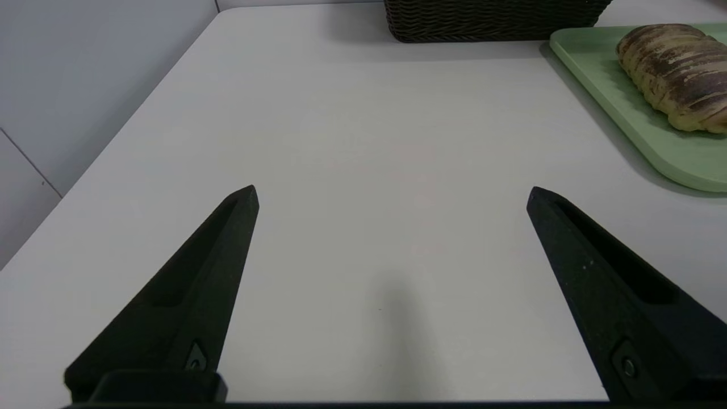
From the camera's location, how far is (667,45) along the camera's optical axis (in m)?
0.311

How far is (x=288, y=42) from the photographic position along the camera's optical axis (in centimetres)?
44.6

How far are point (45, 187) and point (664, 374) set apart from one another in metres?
0.350

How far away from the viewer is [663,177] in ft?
0.829

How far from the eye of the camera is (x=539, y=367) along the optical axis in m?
0.167

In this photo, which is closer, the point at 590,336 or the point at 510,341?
the point at 590,336

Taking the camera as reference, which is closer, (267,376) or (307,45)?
(267,376)

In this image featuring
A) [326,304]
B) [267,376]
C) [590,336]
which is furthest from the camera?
[326,304]

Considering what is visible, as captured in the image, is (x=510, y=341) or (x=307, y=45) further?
(x=307, y=45)

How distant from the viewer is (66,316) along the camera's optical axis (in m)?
0.194

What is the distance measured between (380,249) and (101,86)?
0.963 feet

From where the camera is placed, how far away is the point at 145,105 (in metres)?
0.349

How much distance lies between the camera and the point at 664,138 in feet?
0.921

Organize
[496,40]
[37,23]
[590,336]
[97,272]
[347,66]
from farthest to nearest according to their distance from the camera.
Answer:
[496,40], [347,66], [37,23], [97,272], [590,336]

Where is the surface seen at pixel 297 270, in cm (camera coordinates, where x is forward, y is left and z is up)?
(21.0, 3.7, -3.6)

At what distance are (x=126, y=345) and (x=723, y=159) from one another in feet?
1.196

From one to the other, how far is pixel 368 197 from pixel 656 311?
18.8 centimetres

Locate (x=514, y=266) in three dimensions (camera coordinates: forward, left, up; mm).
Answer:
(206, -85, -34)

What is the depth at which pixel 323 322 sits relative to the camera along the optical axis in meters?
0.187

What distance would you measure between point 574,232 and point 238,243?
92 mm

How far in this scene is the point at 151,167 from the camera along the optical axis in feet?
0.927

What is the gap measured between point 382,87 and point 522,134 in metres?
0.139

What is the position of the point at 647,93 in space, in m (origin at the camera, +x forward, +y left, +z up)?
(0.312, -0.245, 0.098)
